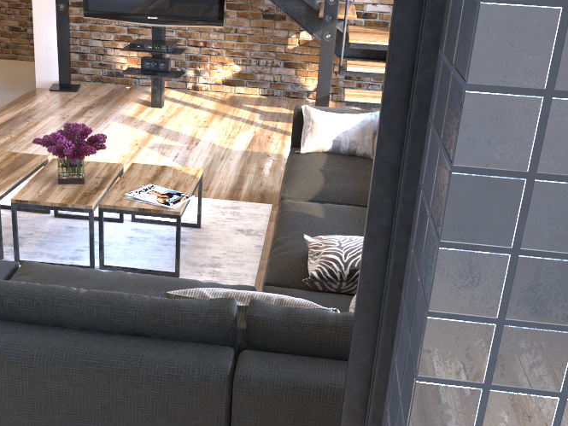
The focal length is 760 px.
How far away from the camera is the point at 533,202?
1.55 ft

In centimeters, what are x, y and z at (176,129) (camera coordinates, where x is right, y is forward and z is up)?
(-88, 613, 68)

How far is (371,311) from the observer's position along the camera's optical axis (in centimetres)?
69

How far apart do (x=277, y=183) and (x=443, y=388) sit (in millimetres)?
4577

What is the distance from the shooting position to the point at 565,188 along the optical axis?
0.47m

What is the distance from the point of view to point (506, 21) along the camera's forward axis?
434 millimetres

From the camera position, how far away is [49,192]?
3.64 meters

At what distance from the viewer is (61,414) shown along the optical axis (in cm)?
202

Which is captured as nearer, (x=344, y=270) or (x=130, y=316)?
(x=130, y=316)

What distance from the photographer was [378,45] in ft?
21.0

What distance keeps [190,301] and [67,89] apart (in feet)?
18.1

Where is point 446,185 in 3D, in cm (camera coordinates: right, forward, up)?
(10, 48, 2)

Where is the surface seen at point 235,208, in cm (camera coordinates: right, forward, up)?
(-30, 458, 3)

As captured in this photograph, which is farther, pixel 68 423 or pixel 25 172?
pixel 25 172

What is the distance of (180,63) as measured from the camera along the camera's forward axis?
7.38 m

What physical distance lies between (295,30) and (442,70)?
6.85 meters

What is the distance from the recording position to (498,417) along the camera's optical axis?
0.53 metres

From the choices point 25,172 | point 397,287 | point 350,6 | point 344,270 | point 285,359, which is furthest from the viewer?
point 350,6

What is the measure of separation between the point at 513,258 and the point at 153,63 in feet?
20.6

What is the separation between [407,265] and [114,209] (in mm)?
3073

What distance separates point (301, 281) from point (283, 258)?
190 mm

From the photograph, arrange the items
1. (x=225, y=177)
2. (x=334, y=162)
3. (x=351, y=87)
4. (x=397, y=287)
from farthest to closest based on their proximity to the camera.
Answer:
(x=351, y=87) → (x=225, y=177) → (x=334, y=162) → (x=397, y=287)

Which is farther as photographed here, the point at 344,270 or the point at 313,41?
the point at 313,41
